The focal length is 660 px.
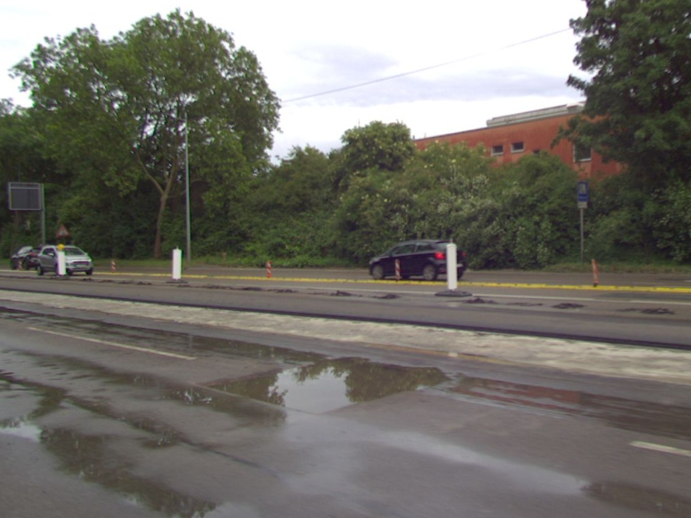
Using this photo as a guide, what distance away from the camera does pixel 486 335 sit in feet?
32.6

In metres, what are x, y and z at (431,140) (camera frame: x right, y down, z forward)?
(5.57, -7.44, 42.33)

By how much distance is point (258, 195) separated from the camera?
45.1 metres

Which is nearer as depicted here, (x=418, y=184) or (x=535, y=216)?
(x=535, y=216)

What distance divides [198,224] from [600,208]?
30.1 meters

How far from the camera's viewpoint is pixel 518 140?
36.8 meters

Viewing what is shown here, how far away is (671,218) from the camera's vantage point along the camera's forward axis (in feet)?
73.5

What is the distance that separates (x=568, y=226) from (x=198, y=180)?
29053 millimetres

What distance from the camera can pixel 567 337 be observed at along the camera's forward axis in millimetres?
9167

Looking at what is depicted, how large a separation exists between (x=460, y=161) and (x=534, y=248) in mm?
10211

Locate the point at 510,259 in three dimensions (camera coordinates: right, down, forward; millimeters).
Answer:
(6886, 57, 27134)

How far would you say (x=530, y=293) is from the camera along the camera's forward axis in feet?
52.8

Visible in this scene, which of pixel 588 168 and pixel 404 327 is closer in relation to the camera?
pixel 404 327

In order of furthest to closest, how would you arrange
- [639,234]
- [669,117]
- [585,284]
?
[639,234], [669,117], [585,284]

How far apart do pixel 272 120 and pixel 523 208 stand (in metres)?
28.2

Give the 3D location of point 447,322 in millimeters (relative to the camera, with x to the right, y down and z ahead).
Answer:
(1723, 1036, 11039)

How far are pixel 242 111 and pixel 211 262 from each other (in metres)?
12.8

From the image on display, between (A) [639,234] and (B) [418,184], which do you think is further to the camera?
(B) [418,184]

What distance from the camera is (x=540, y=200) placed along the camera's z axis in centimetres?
2684

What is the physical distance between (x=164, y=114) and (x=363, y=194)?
28.5 metres

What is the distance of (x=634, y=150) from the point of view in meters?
23.3

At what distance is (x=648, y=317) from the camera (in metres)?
10.7

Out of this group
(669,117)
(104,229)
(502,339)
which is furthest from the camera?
(104,229)
